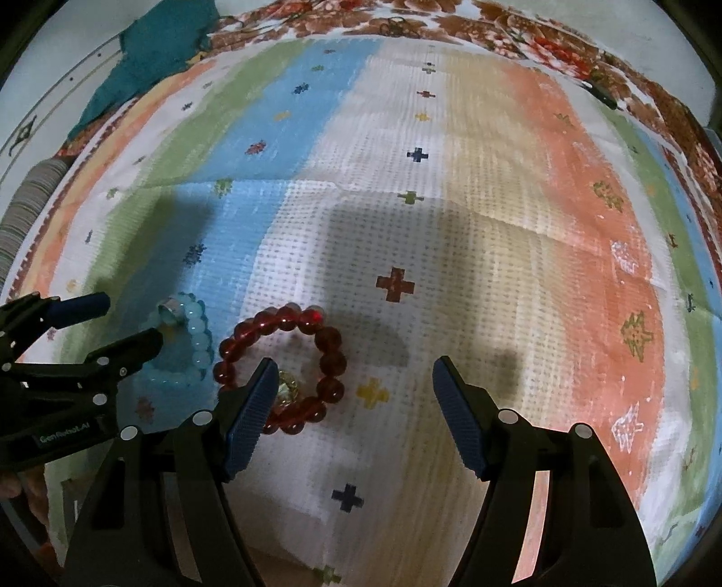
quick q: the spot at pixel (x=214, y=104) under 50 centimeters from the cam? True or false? true
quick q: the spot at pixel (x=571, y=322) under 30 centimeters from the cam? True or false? true
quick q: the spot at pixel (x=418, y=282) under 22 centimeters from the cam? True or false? true
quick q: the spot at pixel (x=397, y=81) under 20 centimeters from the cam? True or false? false
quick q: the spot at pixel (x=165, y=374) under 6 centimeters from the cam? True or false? false
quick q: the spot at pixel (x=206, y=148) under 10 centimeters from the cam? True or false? false
